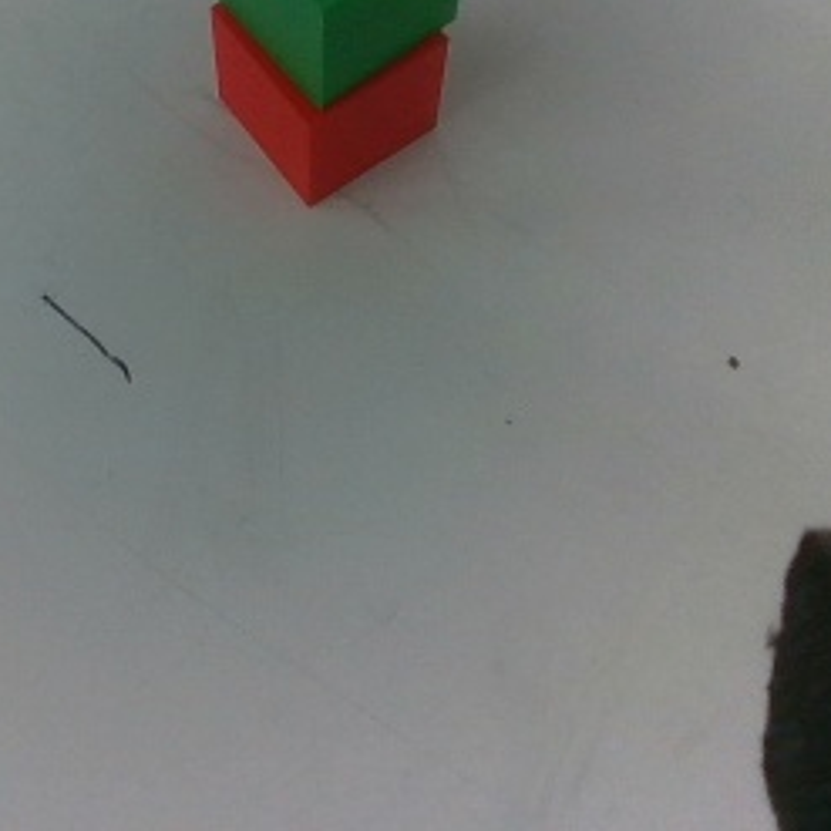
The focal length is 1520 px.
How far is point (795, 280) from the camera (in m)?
0.448
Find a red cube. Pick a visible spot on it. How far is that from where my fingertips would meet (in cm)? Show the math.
Where the fingertips would meet: pixel (307, 643), depth: about 11.9 cm
Red cube: pixel (321, 142), depth: about 43.3 cm
Forward = object depth - fingertip depth = 43.3 - 11.9 = 31.4 cm
Right of the fingertips: about 2.4 cm
Down from the fingertips: about -5.8 cm
Distance = sqrt(forward^2 + right^2 + down^2) = sqrt(31.4^2 + 2.4^2 + (-5.8)^2) = 32.0 cm
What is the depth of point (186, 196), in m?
0.468
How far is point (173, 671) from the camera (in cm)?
40.4
